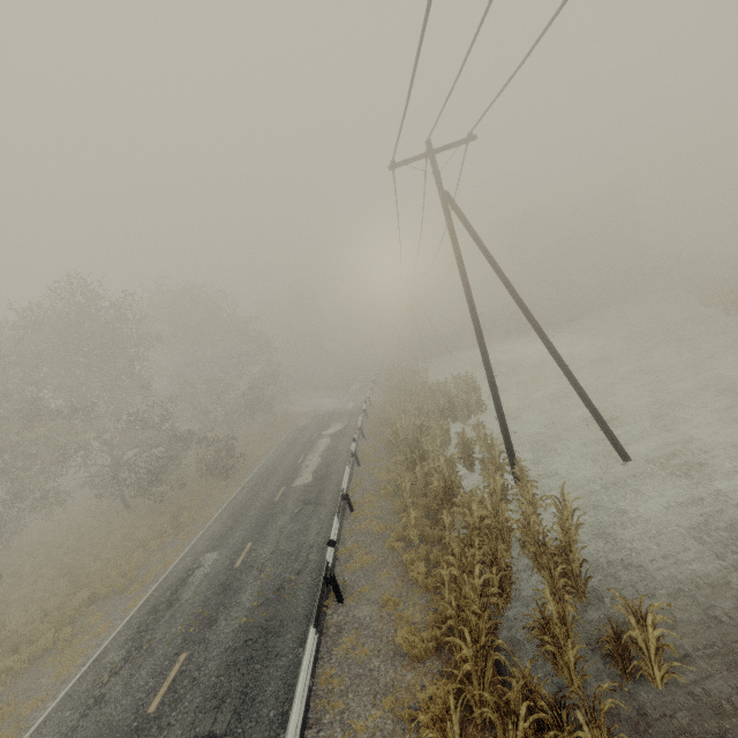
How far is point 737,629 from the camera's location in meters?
6.80

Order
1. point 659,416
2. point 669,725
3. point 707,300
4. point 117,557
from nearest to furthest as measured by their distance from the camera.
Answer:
1. point 669,725
2. point 659,416
3. point 117,557
4. point 707,300

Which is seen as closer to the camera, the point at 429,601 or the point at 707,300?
the point at 429,601

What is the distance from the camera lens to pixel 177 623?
37.1ft

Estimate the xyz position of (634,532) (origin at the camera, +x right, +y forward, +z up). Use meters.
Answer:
(7.14, 9.91, -4.38)

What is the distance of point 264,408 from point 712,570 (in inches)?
1340

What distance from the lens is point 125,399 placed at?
27.4 metres

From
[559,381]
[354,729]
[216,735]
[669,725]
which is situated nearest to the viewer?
[669,725]

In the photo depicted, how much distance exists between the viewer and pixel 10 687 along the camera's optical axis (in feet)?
37.0

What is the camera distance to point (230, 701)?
8.06 m

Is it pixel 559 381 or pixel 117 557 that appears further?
pixel 559 381

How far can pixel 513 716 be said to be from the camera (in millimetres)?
5250

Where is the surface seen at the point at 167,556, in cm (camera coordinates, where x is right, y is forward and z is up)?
(-918, 1683, -855)

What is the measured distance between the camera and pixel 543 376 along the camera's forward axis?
28000mm

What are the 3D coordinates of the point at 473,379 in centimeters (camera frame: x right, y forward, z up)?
(805, 2845, -84)

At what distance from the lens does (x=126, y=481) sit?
22.3m

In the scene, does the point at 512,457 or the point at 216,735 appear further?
the point at 512,457
